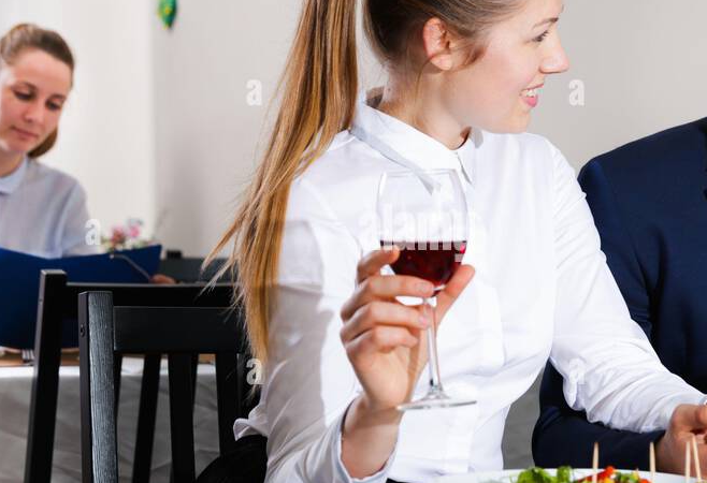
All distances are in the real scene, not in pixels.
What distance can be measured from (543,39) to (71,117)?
509cm

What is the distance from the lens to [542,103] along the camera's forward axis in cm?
343

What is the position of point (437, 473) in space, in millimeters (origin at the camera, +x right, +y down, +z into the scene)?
(100, 275, 1606)

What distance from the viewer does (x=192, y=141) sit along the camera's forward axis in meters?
5.40

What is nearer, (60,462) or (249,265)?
(249,265)

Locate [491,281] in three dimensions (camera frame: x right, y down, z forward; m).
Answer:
(0.17, 0.05, 1.72)

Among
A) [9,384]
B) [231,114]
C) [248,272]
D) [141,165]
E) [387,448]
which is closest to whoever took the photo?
[387,448]

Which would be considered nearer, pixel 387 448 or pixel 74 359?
pixel 387 448

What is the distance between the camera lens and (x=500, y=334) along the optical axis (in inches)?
66.7

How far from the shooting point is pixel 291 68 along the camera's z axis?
1.74 m

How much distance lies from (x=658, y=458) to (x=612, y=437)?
217 mm

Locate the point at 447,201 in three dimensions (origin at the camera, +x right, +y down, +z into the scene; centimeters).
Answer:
(8, -4, 120)

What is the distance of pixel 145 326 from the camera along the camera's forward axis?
172 cm

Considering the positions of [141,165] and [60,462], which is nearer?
[60,462]

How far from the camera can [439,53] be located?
1.75 meters

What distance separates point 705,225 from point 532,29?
1.55 feet

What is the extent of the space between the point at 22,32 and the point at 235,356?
6.87 ft

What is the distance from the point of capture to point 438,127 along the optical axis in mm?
1780

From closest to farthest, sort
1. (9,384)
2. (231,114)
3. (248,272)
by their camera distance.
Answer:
1. (248,272)
2. (9,384)
3. (231,114)

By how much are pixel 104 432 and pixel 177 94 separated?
4043mm

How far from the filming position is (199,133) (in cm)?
533

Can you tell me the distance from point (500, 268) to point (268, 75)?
3064 millimetres

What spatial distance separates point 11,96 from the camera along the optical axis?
3.68 meters
